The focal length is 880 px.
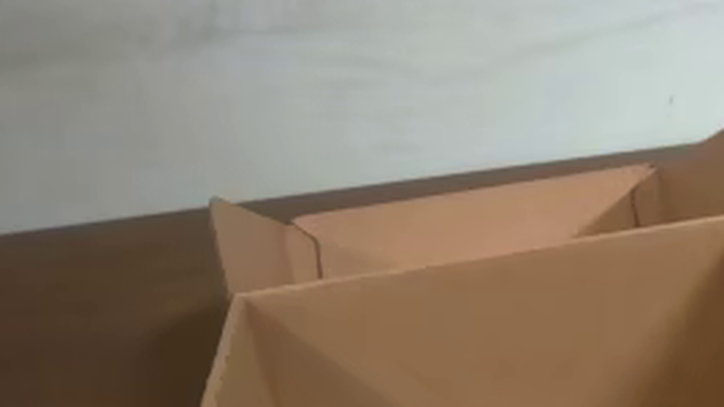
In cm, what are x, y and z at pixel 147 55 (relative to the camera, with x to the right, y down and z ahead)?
(-13.9, -9.6, 61.9)

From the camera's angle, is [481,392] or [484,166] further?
[484,166]

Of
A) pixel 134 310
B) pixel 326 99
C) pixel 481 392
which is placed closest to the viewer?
pixel 481 392

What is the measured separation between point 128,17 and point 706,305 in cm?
43.6

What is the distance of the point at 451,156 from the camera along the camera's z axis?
0.63 m

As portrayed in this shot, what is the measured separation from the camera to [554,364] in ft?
1.05

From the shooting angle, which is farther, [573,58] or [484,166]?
[484,166]

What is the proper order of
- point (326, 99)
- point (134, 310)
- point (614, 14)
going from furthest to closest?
point (326, 99) → point (614, 14) → point (134, 310)

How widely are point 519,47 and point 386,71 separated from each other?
90 mm

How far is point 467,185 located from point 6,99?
1.047 feet

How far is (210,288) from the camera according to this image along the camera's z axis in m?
0.54

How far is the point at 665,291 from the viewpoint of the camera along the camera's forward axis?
307 millimetres

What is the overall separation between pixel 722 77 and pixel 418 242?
0.28 metres

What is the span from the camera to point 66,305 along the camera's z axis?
0.56m

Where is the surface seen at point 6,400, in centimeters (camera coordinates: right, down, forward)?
(-18.3, 10.3, 47.4)

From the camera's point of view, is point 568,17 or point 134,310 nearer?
point 134,310

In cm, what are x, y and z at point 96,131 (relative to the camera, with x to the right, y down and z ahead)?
(-18.1, -4.8, 64.7)

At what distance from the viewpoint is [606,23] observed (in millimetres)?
578

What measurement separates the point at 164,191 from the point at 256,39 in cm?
13.5

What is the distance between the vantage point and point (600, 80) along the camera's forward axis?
1.948ft

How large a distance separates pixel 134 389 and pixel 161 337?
0.158ft

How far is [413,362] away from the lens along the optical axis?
0.32 m

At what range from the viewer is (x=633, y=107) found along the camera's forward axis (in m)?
0.60
